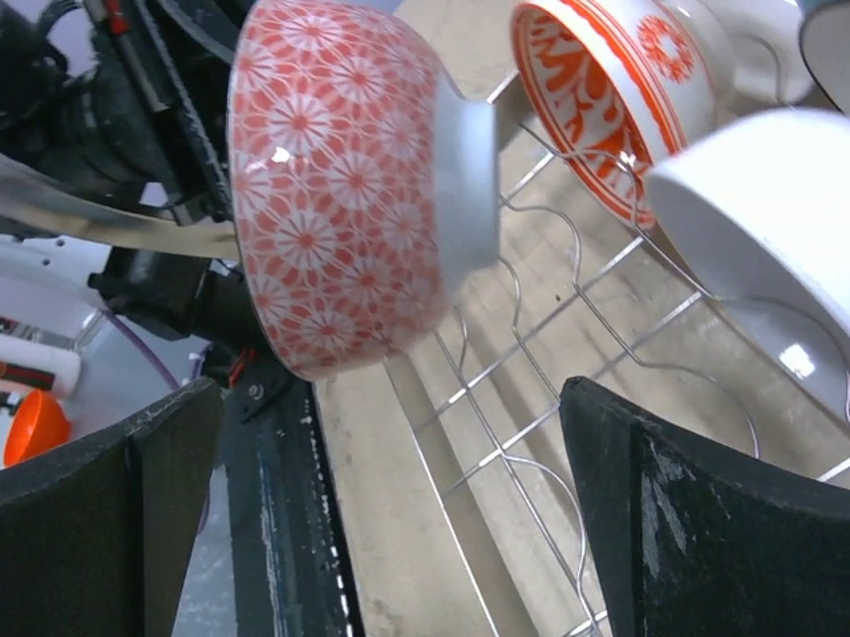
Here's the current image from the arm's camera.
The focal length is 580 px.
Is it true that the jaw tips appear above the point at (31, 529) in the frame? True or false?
true
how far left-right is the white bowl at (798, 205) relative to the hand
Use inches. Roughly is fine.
4in to the right
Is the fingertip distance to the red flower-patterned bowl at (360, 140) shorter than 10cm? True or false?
true
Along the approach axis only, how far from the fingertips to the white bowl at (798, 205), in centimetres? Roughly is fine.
3cm
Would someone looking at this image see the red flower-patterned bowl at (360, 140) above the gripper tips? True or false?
true
